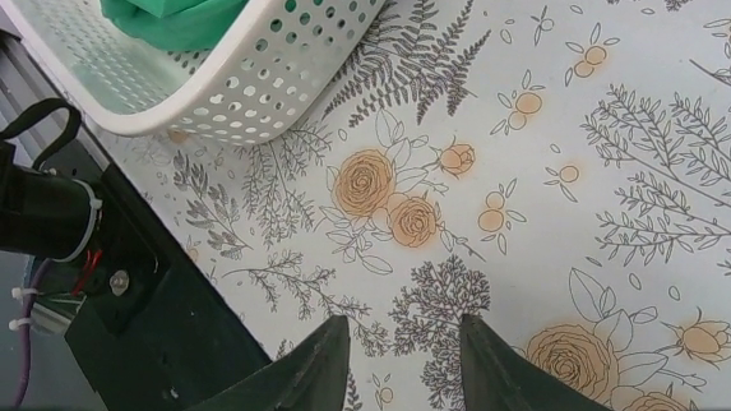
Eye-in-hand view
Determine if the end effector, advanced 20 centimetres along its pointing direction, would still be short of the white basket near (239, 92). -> No.
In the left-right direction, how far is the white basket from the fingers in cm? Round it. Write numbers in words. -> Left eight centimetres.
